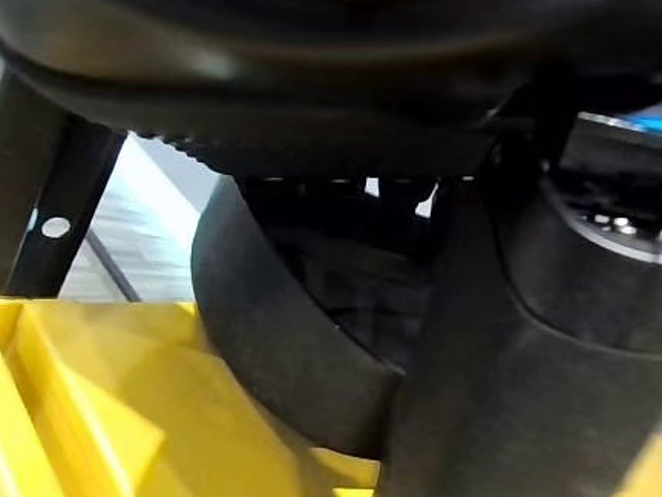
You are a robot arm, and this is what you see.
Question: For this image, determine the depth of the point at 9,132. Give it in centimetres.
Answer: About 8.3 centimetres

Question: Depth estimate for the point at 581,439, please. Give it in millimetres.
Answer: About 59 millimetres

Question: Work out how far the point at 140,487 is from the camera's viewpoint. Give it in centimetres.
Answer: About 7.5 centimetres

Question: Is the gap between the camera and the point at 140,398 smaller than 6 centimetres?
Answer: No

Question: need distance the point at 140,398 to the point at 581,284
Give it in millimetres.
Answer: About 77 millimetres

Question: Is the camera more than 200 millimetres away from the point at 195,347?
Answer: No

